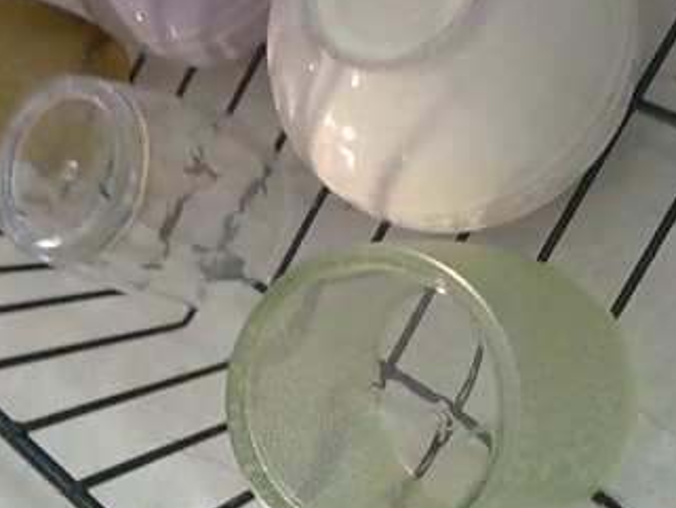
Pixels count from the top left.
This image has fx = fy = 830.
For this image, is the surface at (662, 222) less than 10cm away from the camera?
No.
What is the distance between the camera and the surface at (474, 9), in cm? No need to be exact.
21cm.
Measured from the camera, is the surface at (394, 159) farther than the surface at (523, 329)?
Yes.
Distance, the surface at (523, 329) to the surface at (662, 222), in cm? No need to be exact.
13cm.
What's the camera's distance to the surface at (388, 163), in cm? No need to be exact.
23cm.
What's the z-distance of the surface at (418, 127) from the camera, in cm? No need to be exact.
22cm.
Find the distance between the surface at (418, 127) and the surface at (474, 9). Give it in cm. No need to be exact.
3cm.
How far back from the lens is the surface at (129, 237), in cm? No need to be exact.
23cm.
